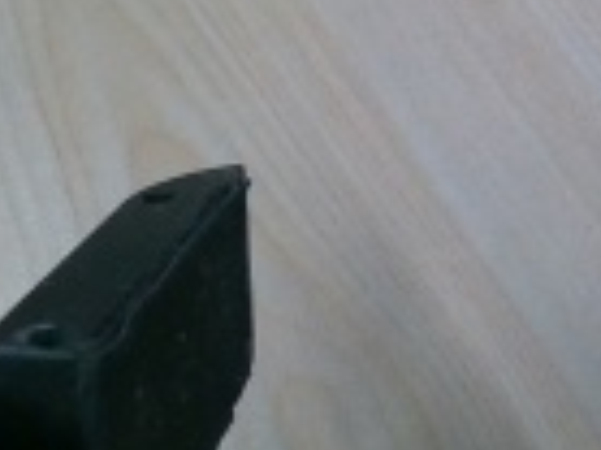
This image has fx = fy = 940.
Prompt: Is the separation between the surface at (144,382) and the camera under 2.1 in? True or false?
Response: False.

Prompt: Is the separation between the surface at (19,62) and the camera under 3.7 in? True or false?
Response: False.

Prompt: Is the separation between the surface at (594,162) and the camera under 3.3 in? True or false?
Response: False.

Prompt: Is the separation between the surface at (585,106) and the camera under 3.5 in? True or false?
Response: False.

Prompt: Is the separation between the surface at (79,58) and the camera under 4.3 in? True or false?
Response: False.

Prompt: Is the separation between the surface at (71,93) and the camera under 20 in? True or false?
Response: True.

